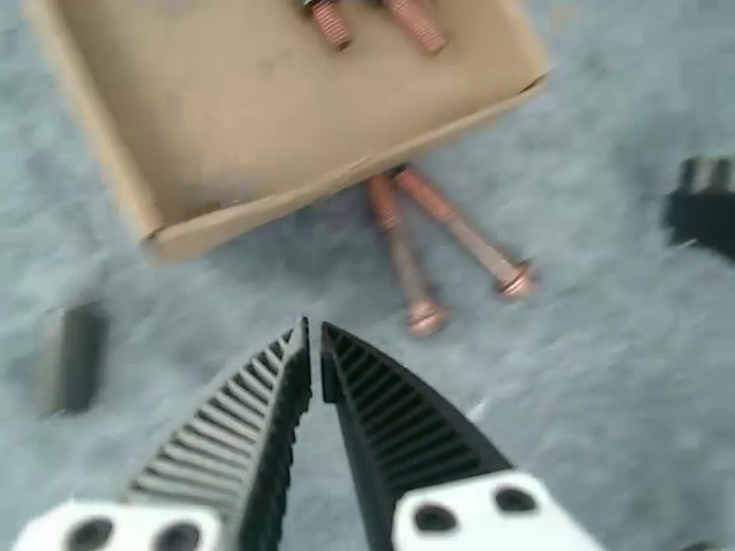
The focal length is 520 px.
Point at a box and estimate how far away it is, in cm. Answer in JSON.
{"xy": [254, 116], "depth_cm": 19.8}
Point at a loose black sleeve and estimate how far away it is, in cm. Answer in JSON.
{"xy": [70, 357], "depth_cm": 16.8}
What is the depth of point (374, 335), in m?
0.200
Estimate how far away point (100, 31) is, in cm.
18.1
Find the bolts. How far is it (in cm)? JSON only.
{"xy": [401, 265], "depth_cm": 20.4}
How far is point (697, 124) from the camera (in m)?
0.244
